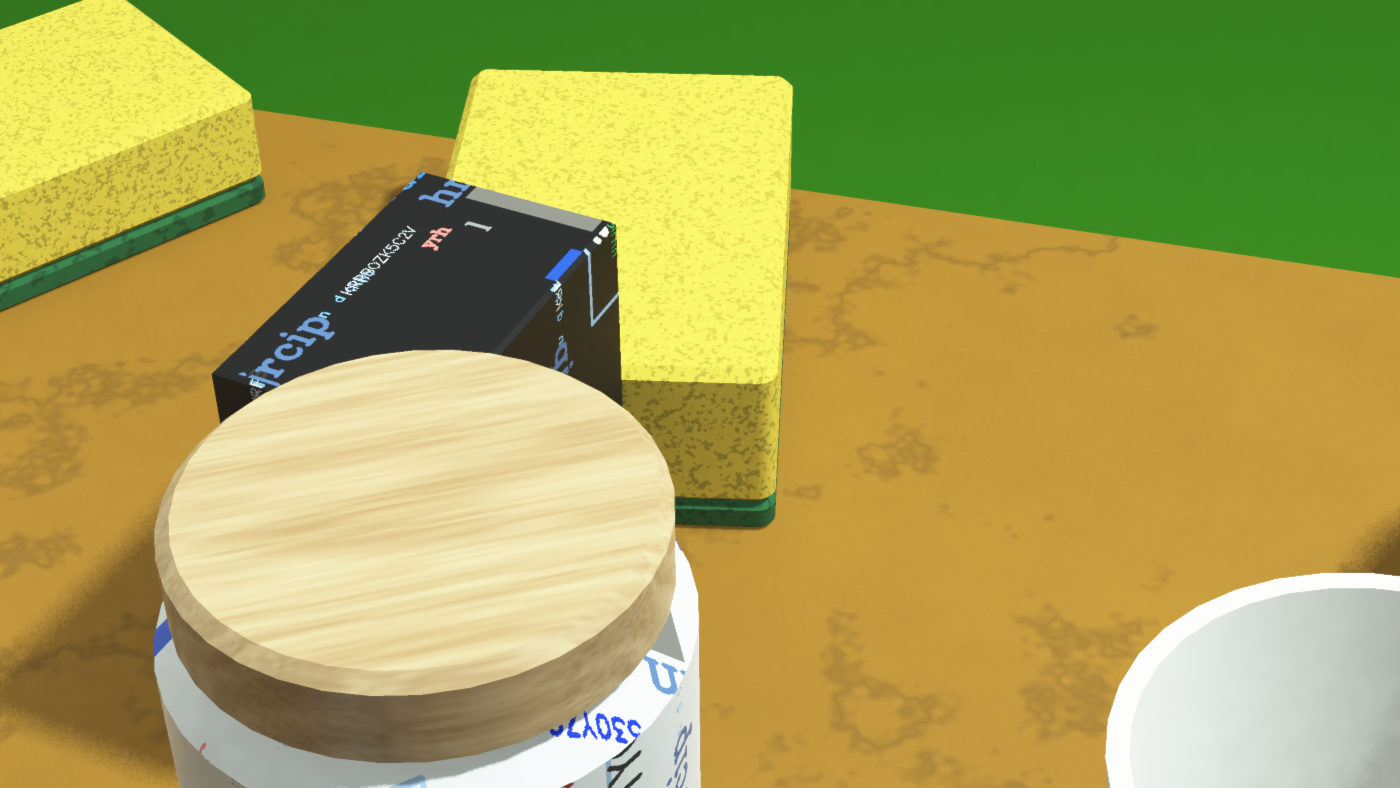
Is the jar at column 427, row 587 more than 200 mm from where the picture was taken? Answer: yes
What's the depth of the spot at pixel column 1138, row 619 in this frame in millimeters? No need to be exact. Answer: I'd estimate 426 mm.
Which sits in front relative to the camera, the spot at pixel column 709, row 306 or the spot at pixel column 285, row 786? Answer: The spot at pixel column 285, row 786 is the nearer one.
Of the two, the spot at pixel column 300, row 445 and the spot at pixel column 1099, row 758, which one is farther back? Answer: The spot at pixel column 1099, row 758 is further away.
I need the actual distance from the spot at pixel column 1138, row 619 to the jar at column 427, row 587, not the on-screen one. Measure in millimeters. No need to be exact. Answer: About 191 mm, straight-line.
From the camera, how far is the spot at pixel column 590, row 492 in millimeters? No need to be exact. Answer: Around 286 mm.
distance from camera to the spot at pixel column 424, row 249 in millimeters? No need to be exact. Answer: Estimated at 378 mm.
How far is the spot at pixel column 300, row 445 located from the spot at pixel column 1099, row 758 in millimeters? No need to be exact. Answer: Looks like 169 mm.
